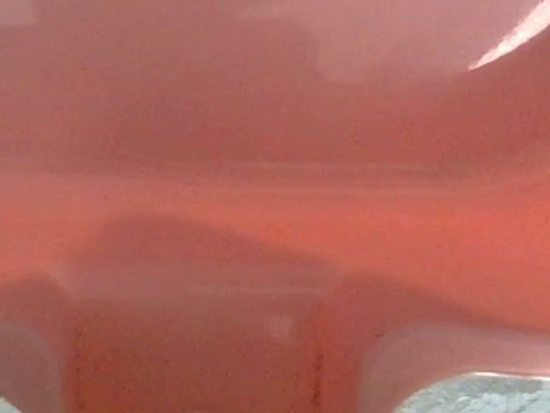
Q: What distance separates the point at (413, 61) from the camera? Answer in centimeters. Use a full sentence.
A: In this image, the depth of the point at (413, 61) is roughly 8.5 centimetres.
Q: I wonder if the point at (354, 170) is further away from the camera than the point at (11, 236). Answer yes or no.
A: Yes
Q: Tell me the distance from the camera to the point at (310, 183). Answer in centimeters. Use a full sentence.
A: The point at (310, 183) is at a depth of 8.1 centimetres.
